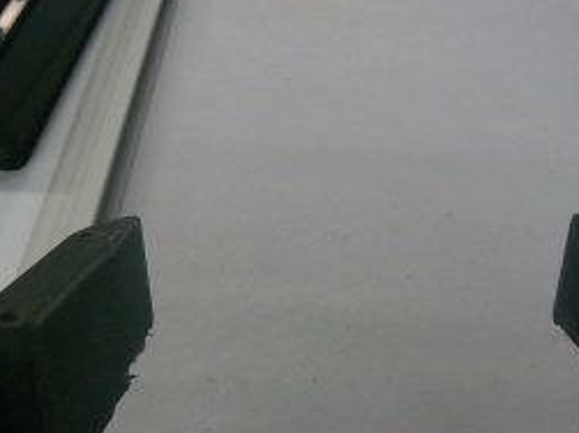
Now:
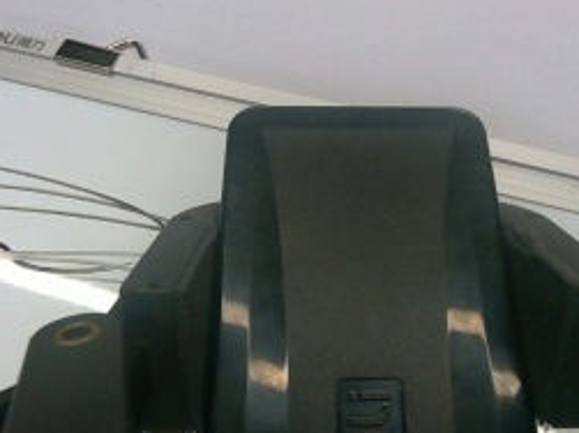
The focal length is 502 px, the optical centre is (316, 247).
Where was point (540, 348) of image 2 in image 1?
on the gripper
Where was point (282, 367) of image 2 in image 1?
out of view
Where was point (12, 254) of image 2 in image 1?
out of view
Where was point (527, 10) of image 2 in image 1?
out of view
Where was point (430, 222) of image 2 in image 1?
out of view
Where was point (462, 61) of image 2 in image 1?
out of view
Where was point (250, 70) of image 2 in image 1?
out of view
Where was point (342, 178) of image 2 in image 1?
out of view
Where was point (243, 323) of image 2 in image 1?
out of view
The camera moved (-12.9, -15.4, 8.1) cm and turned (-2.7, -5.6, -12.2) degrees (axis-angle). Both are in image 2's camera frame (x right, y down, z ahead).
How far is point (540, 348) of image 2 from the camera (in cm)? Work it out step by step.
In image 1: it moves with the camera, so can't triangulate
Depth ≈ 7.2 cm
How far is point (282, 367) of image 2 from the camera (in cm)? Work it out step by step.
In image 1: out of view, so can't triangulate
Depth ≈ 7.1 cm
